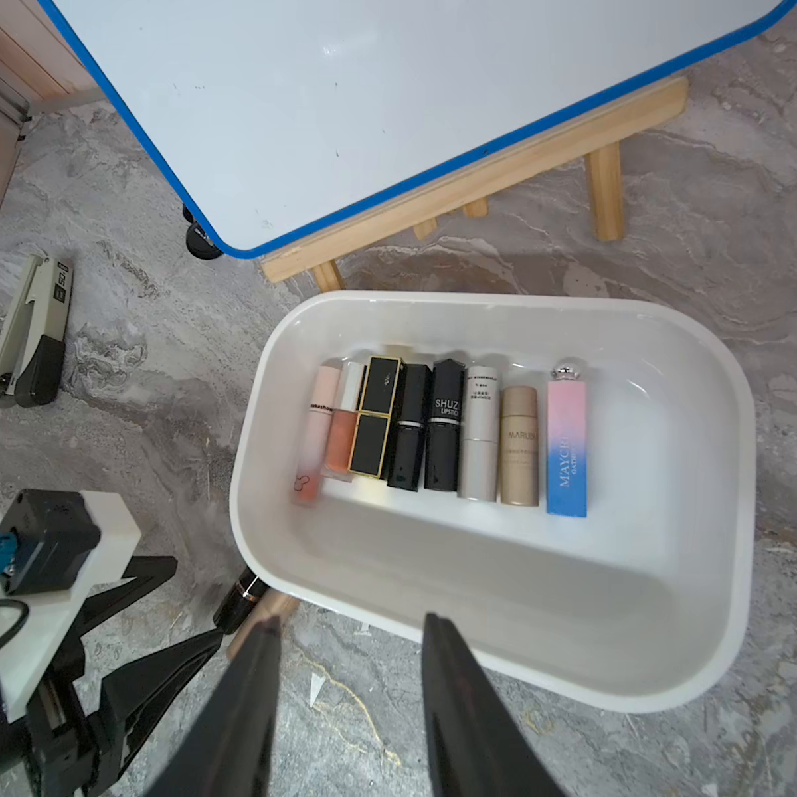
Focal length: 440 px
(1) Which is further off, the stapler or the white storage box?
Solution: The stapler.
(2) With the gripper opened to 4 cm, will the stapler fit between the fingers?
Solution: No.
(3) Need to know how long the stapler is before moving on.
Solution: 14.7 cm.
